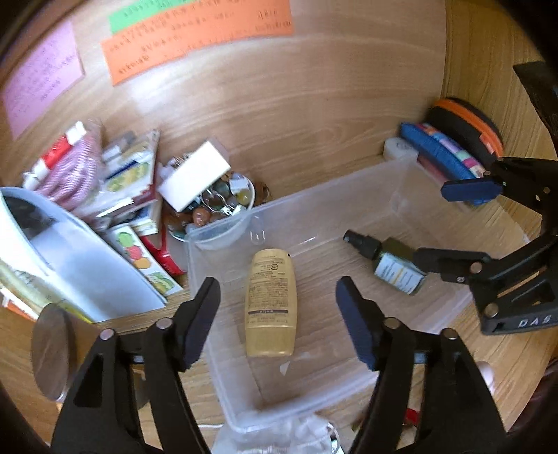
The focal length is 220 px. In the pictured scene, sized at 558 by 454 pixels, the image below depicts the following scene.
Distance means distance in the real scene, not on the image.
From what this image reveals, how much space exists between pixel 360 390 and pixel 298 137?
30.4cm

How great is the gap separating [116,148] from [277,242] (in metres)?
0.199

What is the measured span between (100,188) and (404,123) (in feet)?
1.440

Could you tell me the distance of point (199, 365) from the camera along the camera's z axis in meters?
0.168

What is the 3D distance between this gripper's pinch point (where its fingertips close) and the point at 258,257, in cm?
8.1

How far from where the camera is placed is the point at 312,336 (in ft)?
0.585

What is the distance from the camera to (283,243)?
238mm

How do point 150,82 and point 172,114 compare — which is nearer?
point 150,82

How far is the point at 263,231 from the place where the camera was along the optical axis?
8.41 inches

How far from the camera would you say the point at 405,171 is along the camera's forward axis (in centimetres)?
21.9

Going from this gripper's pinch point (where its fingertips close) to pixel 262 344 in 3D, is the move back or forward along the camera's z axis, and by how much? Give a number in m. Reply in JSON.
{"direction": "forward", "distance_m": 0.025}

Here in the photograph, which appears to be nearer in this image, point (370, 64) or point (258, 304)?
point (258, 304)

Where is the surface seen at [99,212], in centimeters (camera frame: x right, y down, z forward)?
(-14.3, -1.1, 12.7)

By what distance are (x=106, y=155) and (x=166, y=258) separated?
0.402ft

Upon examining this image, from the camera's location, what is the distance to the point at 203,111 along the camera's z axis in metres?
0.210

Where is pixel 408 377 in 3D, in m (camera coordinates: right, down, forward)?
(0.040, 0.046, 0.044)

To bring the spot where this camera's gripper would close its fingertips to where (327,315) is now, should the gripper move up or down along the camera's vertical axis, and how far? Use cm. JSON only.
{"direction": "down", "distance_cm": 5.1}

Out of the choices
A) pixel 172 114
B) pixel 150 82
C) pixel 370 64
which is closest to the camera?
pixel 150 82

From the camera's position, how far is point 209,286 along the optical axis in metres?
0.103

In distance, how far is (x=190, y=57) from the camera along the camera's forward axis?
159mm

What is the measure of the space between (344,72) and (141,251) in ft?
1.047

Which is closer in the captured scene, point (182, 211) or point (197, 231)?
point (197, 231)

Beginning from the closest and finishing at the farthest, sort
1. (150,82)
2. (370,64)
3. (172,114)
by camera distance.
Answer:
1. (150,82)
2. (172,114)
3. (370,64)

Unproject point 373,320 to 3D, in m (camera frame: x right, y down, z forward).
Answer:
(0.039, 0.038, 0.075)

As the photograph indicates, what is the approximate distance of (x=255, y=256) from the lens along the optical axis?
0.701 feet

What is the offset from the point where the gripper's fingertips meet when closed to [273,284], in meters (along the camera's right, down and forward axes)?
(-0.004, 0.017, 0.056)

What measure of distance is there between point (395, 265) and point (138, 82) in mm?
315
